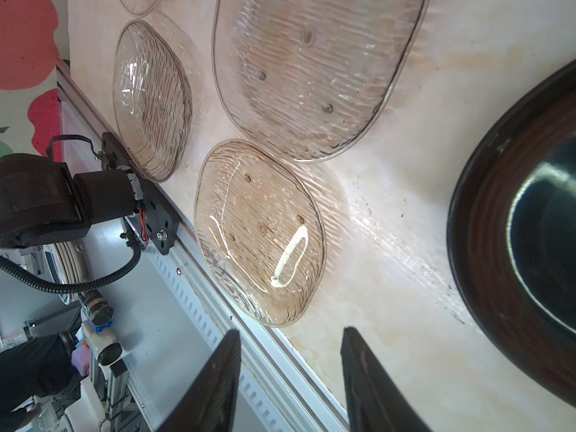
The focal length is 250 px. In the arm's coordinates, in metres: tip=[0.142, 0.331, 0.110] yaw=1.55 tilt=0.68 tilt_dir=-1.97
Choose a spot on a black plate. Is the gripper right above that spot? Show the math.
Black plate: pixel (543, 231)
Where the gripper would land: (371, 250)
Gap right in the image ≈ 0.079 m
Gap up in the image ≈ 0.032 m
Image right, in the arm's axes = (cos(yaw), sin(yaw)) = (cos(1.55), sin(1.55)) = (0.021, 1.000)
Image up, in the arm's axes = (-sin(yaw), cos(yaw)) = (-1.000, 0.021)
Move = gap right × image right + gap up × image up = 0.079 × (0.021, 1.000) + 0.032 × (-1.000, 0.021) = (-0.030, 0.080) m
Goal = tip + move = (0.142, 0.331) + (-0.030, 0.080) = (0.112, 0.411) m
Distance to move = √((-0.030)² + 0.080²) = 0.085 m
Lined up (within 0.02 m)? 0.085 ≥ 0.02, so no
